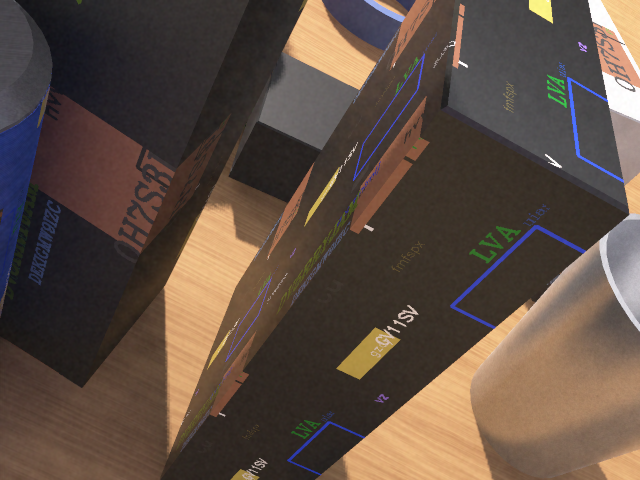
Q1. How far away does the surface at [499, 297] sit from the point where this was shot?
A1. I'd estimate 13.6 cm.

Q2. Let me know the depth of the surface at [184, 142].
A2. Approximately 15.1 cm.

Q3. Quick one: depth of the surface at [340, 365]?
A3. Somewhere near 16.1 cm.

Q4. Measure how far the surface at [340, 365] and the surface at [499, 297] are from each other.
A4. Just about 4.4 cm.

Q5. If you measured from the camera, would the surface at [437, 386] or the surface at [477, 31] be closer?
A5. Pretty sure it's the surface at [477, 31].

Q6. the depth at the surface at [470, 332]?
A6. Depth: 14.4 cm.

